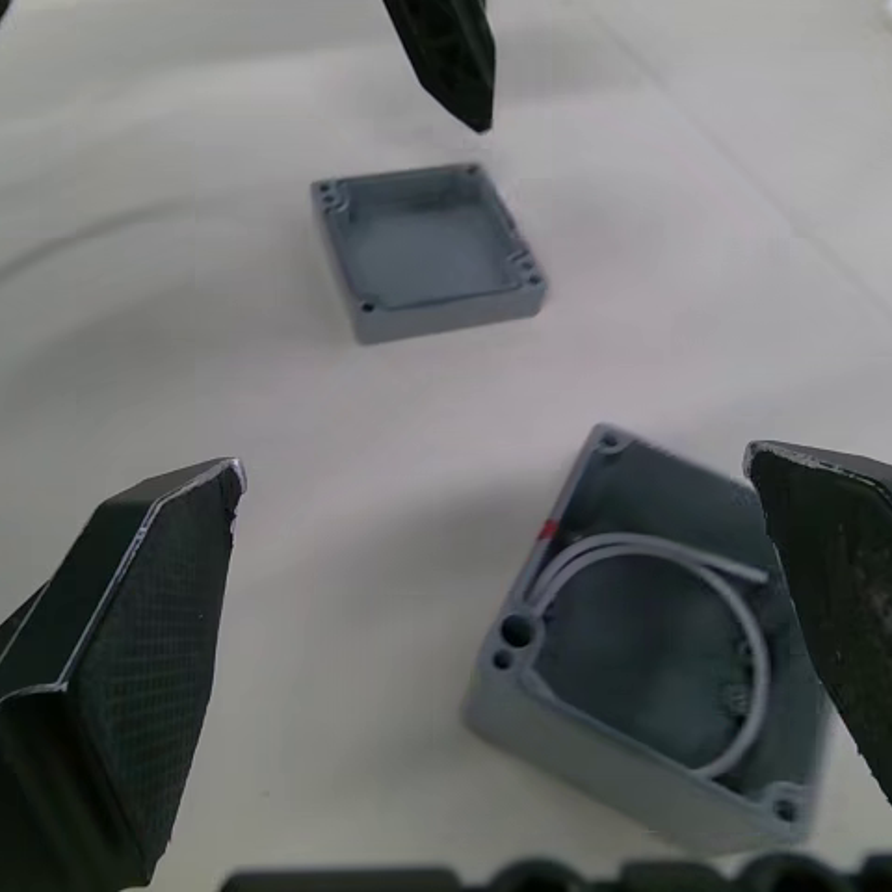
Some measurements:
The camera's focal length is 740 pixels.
Q: I'm wondering whether the lid is less wide than 200 mm.
A: yes
Q: From the camera, how far is the box? (Unit: millimeters) Answer in a sentence.
A: Its depth is about 189 mm.
